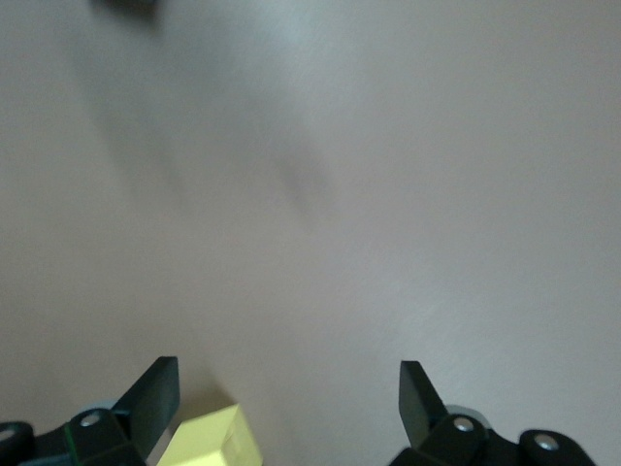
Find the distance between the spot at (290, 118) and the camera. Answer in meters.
About 0.312 meters
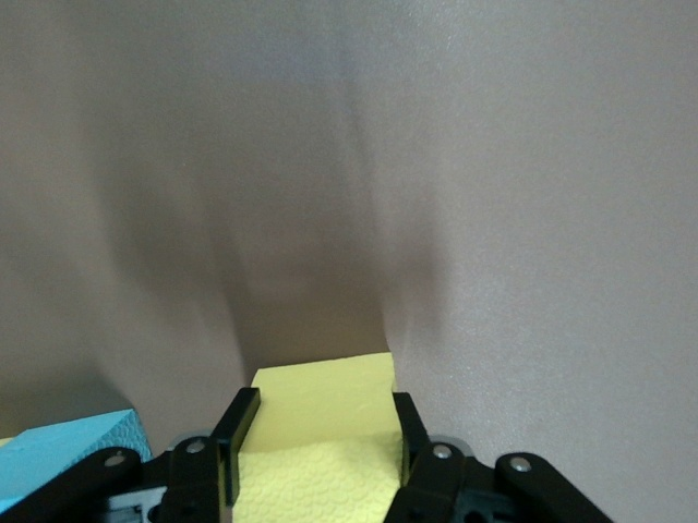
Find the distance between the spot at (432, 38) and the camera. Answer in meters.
About 0.160 meters
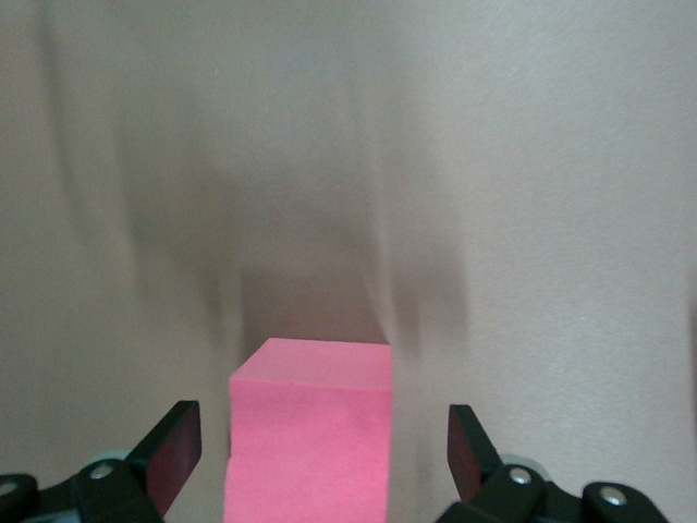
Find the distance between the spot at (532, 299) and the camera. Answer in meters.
About 0.188 meters
